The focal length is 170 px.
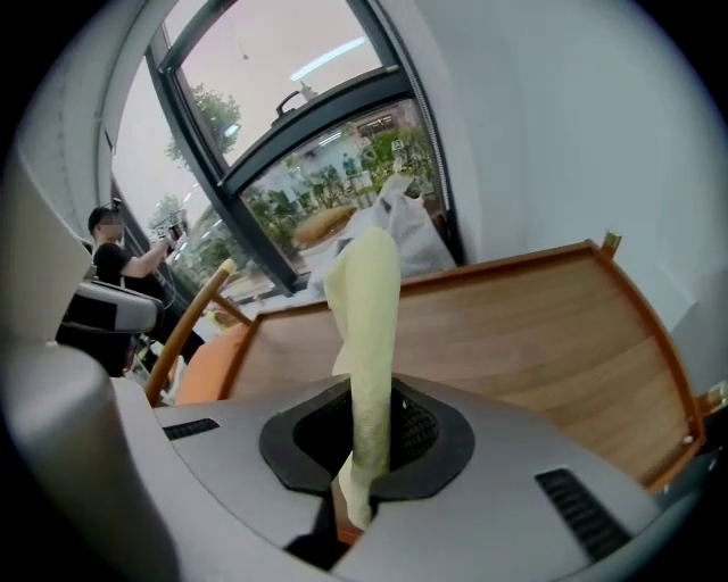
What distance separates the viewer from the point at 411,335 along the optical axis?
0.636 ft

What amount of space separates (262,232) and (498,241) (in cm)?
99.9

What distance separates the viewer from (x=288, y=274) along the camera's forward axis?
0.935 m

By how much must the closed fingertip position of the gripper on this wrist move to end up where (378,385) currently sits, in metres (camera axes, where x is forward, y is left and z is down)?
(-0.034, -0.010, -0.009)

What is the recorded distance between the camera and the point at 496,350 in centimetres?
14.1

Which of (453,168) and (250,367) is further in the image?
(453,168)

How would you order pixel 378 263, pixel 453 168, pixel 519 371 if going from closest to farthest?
pixel 378 263 < pixel 519 371 < pixel 453 168

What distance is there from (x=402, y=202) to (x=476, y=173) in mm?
193

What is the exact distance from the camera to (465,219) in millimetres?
416

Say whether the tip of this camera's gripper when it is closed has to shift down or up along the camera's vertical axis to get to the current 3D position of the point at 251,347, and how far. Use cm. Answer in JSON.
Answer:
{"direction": "down", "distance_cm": 6.3}

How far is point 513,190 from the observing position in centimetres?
25.1

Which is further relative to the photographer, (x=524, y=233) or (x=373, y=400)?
(x=524, y=233)

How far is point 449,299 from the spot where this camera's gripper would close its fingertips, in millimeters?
150

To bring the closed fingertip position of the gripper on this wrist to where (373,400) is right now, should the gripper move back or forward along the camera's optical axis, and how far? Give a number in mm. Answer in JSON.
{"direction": "back", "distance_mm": 36}

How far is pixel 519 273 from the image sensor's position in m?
0.181

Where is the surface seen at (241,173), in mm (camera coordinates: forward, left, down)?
(536, 541, -489)

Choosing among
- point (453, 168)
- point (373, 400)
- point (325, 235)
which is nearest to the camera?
point (373, 400)

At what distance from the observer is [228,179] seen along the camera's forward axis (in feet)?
1.801

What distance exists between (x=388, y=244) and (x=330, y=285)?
0.053 m

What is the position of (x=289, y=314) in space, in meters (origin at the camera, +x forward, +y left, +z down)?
(0.319, 0.161, 0.049)

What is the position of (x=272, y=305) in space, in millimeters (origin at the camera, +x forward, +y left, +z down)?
(978, 610, 96)

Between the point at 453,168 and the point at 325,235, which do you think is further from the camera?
the point at 325,235

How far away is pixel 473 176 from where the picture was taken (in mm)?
264

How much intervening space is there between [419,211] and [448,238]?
0.759ft

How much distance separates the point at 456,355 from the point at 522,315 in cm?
8.7

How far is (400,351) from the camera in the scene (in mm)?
186

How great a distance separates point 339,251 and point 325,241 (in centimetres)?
66.2
